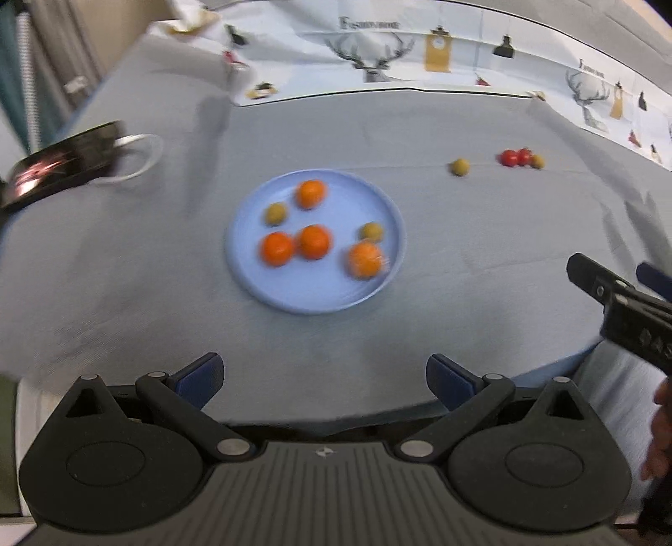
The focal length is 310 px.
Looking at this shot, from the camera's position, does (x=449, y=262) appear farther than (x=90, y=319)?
Yes

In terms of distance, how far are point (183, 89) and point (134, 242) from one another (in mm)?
247

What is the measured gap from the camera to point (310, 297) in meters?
0.336

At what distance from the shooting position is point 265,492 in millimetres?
47

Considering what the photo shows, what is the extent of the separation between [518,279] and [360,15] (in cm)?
57.8

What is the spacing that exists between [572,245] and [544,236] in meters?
0.060

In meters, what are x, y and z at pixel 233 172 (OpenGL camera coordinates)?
(-0.137, 0.158, -0.420)

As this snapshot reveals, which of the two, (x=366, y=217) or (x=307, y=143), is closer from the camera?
(x=366, y=217)

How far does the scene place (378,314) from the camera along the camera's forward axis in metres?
0.335

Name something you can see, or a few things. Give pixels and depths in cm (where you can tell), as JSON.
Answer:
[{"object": "blue plate", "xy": [252, 290], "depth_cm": 32.2}, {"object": "loose green fruit", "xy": [460, 167], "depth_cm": 42.2}, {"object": "black phone", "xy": [63, 161]}, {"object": "printed white cloth strip", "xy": [420, 59], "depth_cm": 54.7}]

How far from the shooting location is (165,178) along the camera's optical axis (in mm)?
305

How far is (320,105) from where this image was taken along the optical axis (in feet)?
1.657

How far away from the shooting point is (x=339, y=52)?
53.7 centimetres

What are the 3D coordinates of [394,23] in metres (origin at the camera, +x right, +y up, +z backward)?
(0.139, 0.538, -0.476)

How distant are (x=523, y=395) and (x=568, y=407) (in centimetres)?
1.7

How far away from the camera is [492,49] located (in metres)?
0.495

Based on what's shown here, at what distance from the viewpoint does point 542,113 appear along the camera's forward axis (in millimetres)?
492

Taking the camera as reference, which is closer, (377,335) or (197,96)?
(377,335)
